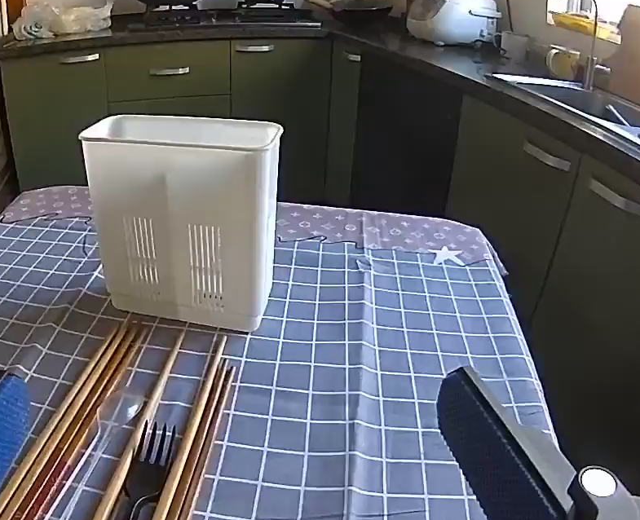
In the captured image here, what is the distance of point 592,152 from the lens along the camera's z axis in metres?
0.77

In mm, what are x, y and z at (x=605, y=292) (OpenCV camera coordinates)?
(504, 59, 777)

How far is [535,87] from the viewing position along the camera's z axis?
1.14m

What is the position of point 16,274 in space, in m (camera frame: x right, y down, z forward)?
(-0.299, 0.017, 0.435)

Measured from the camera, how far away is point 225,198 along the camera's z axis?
13.19 inches

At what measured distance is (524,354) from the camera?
40.2cm

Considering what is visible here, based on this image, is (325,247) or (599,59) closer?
(325,247)

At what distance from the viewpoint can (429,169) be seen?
132.9cm

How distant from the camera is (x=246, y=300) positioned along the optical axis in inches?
15.03

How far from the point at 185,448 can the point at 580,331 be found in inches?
31.26

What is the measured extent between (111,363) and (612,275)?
2.556ft

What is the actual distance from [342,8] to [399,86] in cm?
70.2

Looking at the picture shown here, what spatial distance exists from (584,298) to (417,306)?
1.798ft

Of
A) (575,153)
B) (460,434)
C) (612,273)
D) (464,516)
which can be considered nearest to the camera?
(460,434)

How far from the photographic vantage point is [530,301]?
988mm

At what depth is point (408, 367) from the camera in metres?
0.38

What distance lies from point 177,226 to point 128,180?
0.05 meters

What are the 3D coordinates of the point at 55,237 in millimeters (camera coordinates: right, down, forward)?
(-290, -24, 501)

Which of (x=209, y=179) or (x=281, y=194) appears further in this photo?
(x=281, y=194)

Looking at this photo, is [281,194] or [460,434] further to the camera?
[281,194]

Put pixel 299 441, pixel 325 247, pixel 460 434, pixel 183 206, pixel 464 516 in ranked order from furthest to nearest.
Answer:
pixel 325 247, pixel 183 206, pixel 299 441, pixel 464 516, pixel 460 434

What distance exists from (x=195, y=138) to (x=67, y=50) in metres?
1.54

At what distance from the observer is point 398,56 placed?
4.473ft
